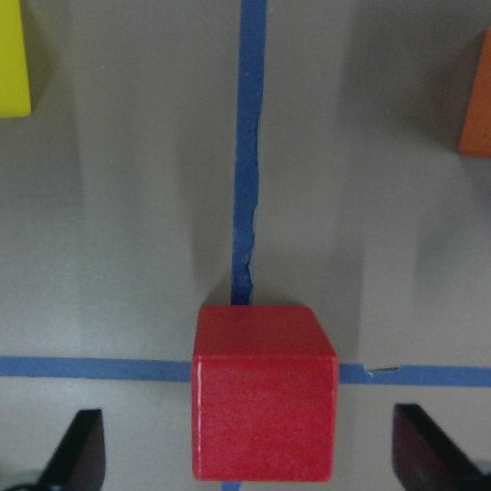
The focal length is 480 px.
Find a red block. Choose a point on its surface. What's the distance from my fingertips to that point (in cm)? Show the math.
Where the fingertips would meet: at (244, 416), depth ≈ 16.0 cm
Red block: at (265, 367), depth ≈ 15.6 cm
Forward = object depth − fingertip depth = 15.6 − 16.0 = -0.4 cm
Right of the fingertips ≈ 0.7 cm
Down from the fingertips ≈ -1.7 cm
Straight-line distance = √(forward² + right² + down²) = √((-0.4)² + 0.7² + (-1.7)²) = 1.9 cm
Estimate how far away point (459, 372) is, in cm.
20.8
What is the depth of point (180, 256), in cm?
20.0
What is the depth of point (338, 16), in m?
0.18
